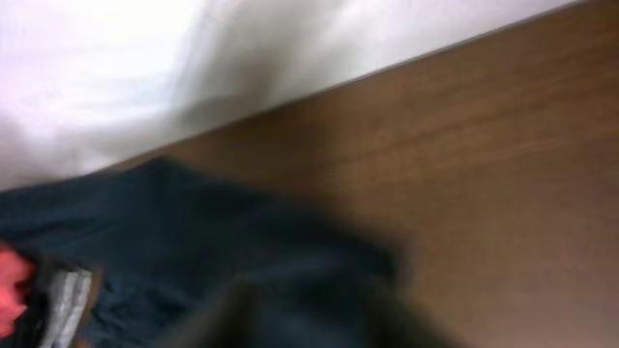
How far away does the spot at pixel <527, 265> sit from the point where this was shot, in m? 0.298 m
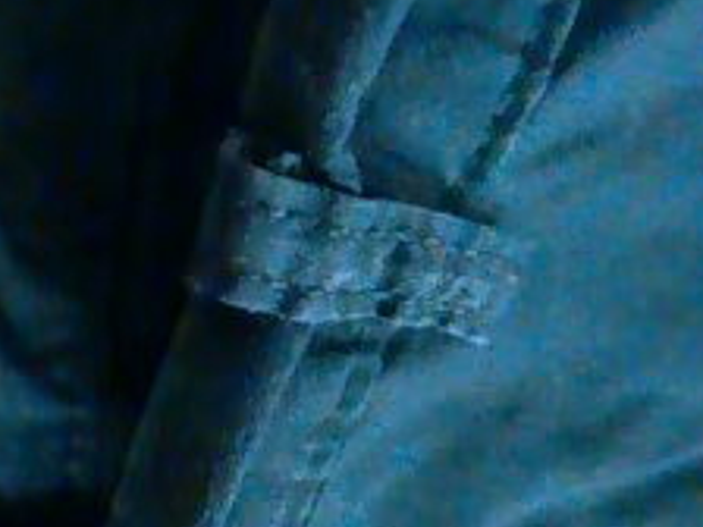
How far away does the spot at pixel <582, 7> sit from the point where this was shot, in m? 0.144 m
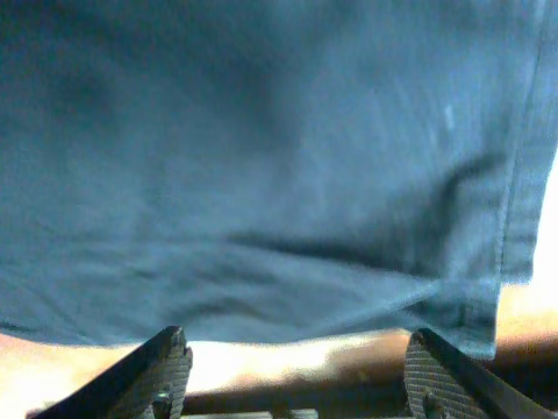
How far away does the spot at pixel <208, 161> sit from the point where this was shot, in m? 0.158 m
